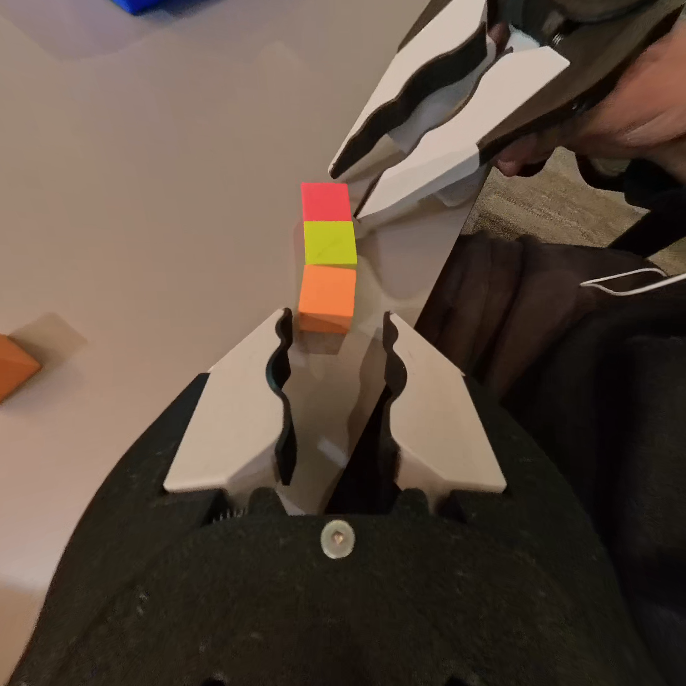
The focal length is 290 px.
[INFO] viewer distance to the surface at x=68, y=167: 17.1 cm.
[INFO] sensor-to-surface at x=239, y=37 distance: 22.0 cm.
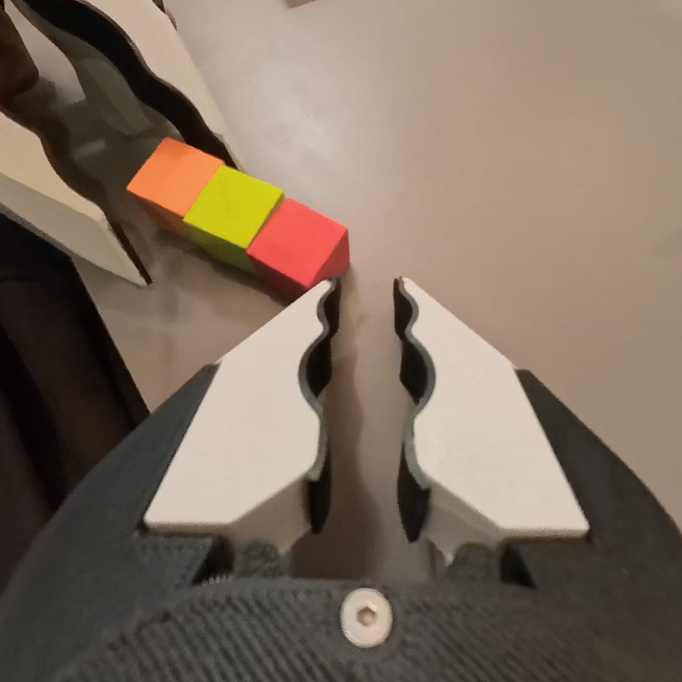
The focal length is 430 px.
[INFO] viewer distance to the surface at x=100, y=357: 19.6 cm.
[INFO] sensor-to-surface at x=537, y=143 distance: 17.8 cm.
